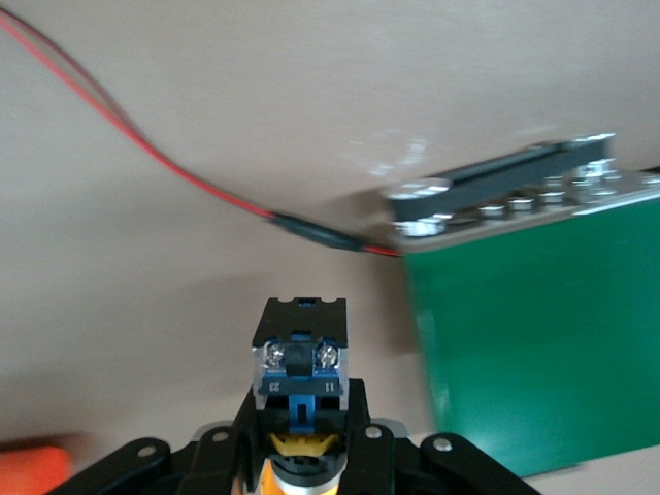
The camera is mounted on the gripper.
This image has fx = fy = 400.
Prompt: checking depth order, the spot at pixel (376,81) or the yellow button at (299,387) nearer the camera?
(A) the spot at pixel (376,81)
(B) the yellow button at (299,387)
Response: B

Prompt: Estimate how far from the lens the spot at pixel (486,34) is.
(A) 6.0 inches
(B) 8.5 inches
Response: B

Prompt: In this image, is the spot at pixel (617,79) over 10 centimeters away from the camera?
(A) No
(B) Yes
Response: B

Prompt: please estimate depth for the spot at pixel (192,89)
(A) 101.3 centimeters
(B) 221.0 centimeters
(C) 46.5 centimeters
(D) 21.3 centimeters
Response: D

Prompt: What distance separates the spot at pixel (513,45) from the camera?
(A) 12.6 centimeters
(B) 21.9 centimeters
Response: B

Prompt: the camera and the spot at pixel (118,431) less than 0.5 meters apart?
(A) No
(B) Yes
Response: B

